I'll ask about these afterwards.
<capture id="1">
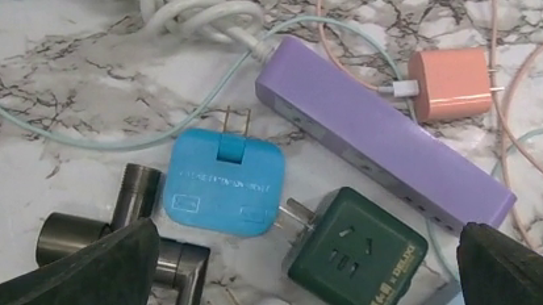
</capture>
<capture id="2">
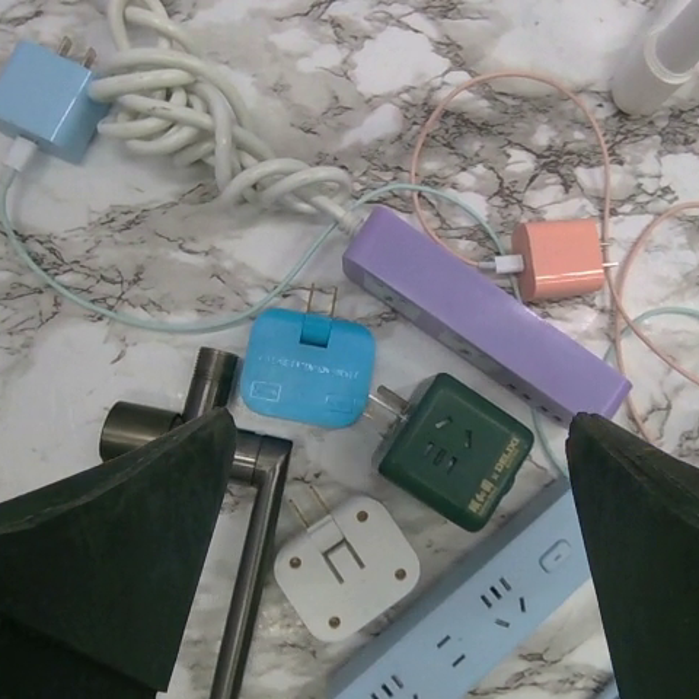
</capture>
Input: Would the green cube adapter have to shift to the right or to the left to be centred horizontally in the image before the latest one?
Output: Left.
